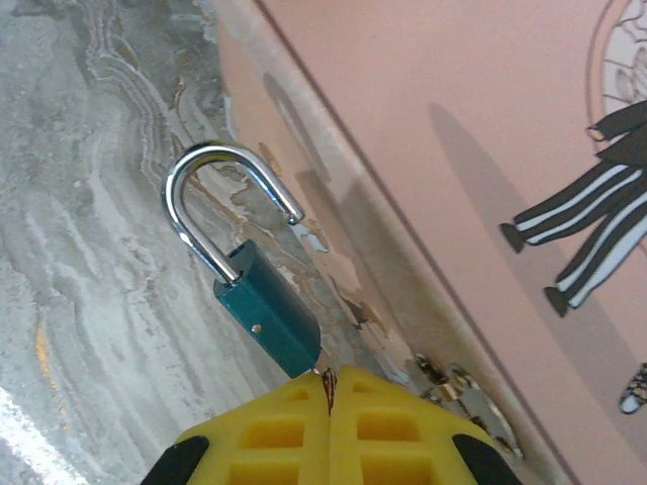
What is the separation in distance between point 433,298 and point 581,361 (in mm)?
30

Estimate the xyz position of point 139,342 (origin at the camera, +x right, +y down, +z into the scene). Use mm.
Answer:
(-65, 35, 137)

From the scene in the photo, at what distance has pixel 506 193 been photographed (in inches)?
3.06

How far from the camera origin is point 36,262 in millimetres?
136

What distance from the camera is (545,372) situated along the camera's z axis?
0.237ft

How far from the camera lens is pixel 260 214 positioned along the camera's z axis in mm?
154

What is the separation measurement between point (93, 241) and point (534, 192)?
0.459 feet

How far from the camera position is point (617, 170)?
8.3 centimetres

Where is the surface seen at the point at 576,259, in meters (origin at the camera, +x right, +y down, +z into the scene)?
(0.050, 0.003, 0.078)

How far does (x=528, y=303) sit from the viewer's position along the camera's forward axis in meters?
0.074

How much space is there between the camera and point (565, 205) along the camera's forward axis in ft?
0.261

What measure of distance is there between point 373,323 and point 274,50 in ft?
0.275

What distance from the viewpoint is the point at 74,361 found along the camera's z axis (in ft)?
0.433

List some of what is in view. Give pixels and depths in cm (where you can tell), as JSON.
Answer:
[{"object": "key", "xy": [324, 375]}, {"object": "padlock", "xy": [271, 314], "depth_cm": 8.7}, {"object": "pink tin", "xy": [425, 152], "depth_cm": 7.6}]

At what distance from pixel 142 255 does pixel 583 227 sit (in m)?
0.135

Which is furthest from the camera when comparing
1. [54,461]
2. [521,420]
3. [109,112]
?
[109,112]

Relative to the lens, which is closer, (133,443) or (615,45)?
(615,45)

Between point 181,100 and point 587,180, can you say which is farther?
point 181,100
